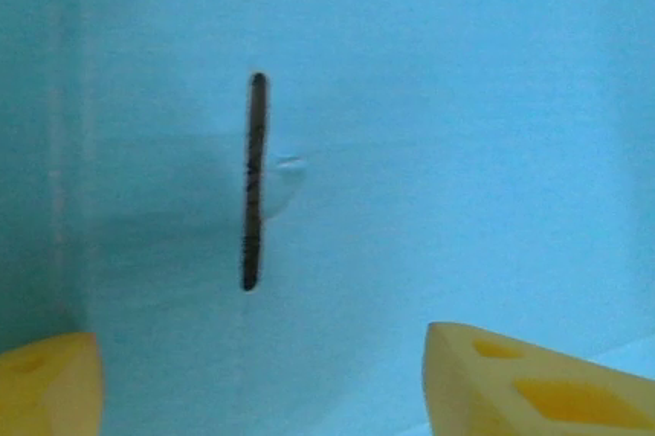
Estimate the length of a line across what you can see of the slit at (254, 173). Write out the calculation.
Real size ≈ 4.2 cm
Edges: (250, 290), (259, 74)
Size in pixels = √((259 − 250)² + (290 − 74)²) = 216 px
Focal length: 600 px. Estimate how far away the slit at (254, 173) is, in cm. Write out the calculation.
Distance = focal length × real size / size in pixels = 600 × 4.2 / 216 = 11.7 cm
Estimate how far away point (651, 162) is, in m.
0.17
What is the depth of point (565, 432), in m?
0.06
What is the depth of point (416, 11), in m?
0.12
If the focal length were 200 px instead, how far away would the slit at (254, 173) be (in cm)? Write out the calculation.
Distance = focal length × real size / size in pixels = 200 × 4.2 / 216 = 3.9 cm
